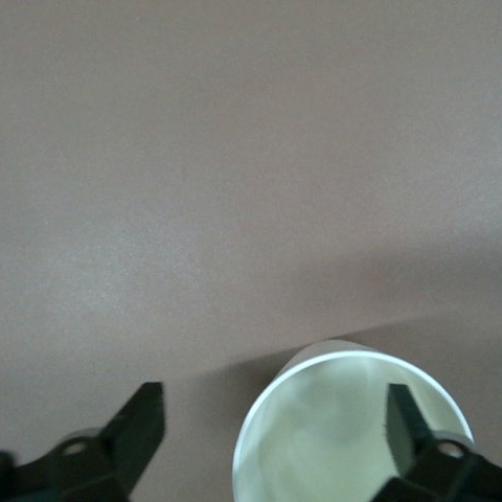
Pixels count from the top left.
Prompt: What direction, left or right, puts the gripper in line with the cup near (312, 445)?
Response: Relative to the end effector, the cup near (312, 445) falls on the right.

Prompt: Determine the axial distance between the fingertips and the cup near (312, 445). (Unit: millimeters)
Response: The approach-axis offset between the TCP and the cup near (312, 445) is 34 mm.

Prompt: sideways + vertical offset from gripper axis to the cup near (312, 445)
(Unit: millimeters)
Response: The in-plane displacement from the gripper axis to the cup near (312, 445) amounts to 16 mm to the right and 36 mm down.

